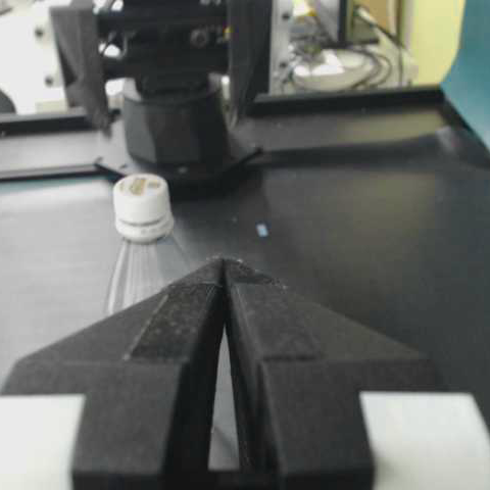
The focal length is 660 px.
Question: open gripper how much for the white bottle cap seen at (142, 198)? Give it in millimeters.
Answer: 30

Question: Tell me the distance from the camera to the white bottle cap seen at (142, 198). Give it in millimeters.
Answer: 359

